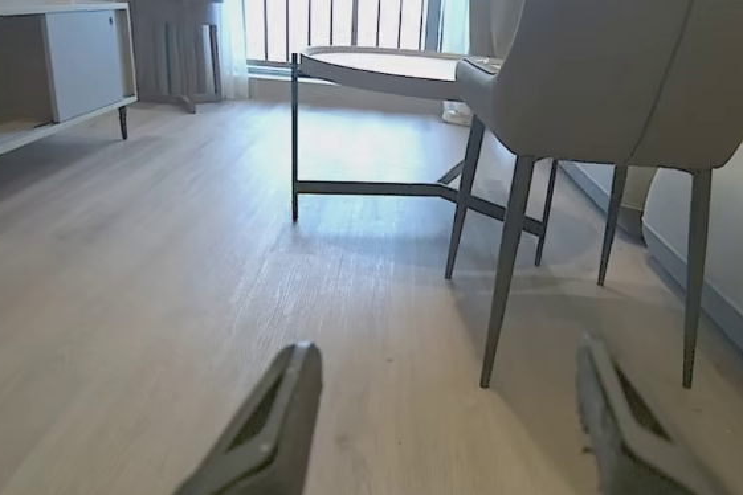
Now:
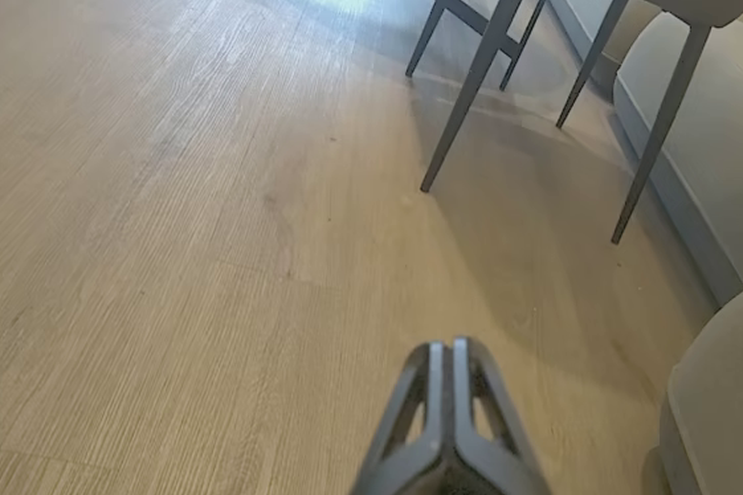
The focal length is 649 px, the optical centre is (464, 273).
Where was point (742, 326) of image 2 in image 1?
out of view
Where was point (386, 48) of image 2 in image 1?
[422, 258]
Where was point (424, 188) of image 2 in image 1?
[484, 384]
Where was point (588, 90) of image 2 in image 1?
[620, 240]
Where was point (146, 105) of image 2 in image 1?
[219, 375]
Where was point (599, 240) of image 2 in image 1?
[671, 388]
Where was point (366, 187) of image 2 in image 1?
[429, 400]
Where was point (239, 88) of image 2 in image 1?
[298, 335]
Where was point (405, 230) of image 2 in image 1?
[476, 435]
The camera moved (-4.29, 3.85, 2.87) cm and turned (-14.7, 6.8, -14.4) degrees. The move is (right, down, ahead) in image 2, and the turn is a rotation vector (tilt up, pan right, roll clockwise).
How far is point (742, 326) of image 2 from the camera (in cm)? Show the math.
Same point in image 1: out of view, so can't triangulate
Depth by eye ≈ 65.8 cm
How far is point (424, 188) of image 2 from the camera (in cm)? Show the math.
Same point in image 1: (484, 384)
Lens distortion: small
Without the rotation = (484, 384) rotated by (14.7, -6.8, 14.4) degrees = (400, 210)
Disparity in x = 400 − 424 = -24 px
Pixels from centre = 400 − 464 = -64 px
Depth = (focal length × move right − pixels from centre × move ahead) / disparity = (649 × (-4.29) − (-64) × 2.87) / (-24) = (-2784.21 − (-183.68)) / (-24) = -2600.53 / (-24) = 108.4 cm
